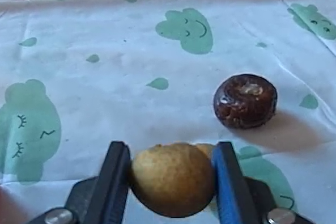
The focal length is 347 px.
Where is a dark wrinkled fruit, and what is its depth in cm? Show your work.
Position in the image: (244, 100)
Endpoints: (213, 101), (276, 101)
Size in pixels = 276 − 213 = 63 px
True size ≈ 3.6 cm
Distance = focal length × true size / size in pixels = 347 × 3.6 / 63 = 19.8 cm
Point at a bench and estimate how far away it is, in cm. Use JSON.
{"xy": [95, 40], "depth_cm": 25.2}
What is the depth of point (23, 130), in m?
0.180
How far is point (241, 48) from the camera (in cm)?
25.7
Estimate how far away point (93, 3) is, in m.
0.294
